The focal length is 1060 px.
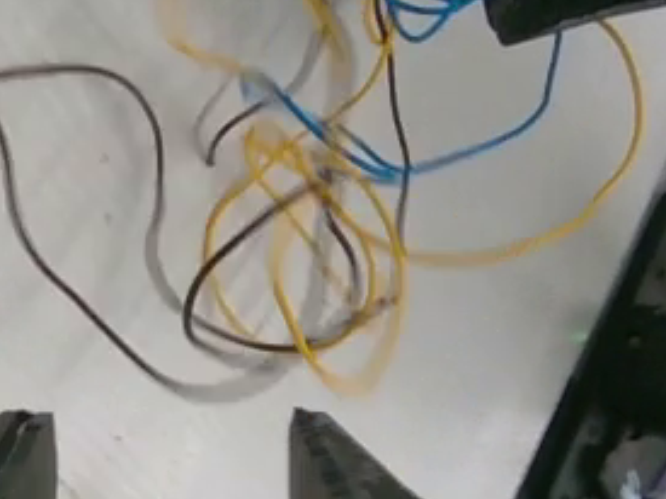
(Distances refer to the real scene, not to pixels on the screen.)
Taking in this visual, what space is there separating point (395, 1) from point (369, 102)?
38mm

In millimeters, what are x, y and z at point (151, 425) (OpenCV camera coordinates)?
(-56, 54, 311)

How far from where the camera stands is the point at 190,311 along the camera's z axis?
1.055 ft

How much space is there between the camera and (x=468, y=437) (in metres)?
0.452

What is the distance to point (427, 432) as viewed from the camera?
428mm

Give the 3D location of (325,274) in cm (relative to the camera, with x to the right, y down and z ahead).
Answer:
(-0.4, 0.9, 37.2)

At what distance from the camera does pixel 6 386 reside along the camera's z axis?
0.269 meters

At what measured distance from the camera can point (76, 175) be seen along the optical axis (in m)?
0.284

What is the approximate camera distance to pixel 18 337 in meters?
0.272

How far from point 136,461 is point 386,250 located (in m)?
0.135

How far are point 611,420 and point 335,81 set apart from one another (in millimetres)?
267

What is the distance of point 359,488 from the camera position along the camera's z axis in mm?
107

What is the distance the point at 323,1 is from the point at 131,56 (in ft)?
0.289

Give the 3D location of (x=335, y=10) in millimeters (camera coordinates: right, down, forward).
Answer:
(-1, -82, 367)

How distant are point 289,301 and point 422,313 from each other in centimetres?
8.0

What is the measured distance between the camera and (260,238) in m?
0.344

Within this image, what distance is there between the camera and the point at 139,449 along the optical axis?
308 mm
